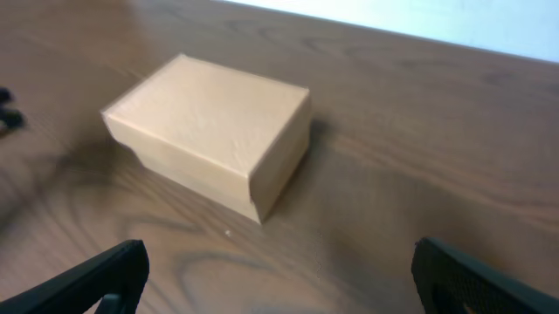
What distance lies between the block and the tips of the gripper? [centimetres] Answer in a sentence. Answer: The fingertips are 22.3 centimeters from the block.
